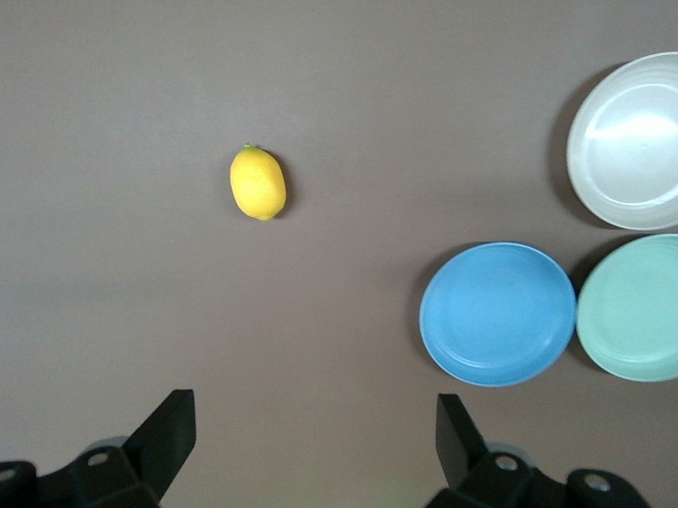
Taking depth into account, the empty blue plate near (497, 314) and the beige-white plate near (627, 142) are 26.1 centimeters apart.
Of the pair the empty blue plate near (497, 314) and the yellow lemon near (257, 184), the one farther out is the empty blue plate.
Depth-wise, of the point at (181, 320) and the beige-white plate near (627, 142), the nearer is the beige-white plate near (627, 142).
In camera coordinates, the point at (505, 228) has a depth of 52.6 centimeters.
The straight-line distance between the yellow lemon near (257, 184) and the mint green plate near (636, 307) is 51.1 centimeters.
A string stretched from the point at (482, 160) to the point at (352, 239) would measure 19.0 centimeters.
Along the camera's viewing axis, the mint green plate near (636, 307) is 53.7 centimeters out.
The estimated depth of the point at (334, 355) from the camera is 57.6 centimeters.
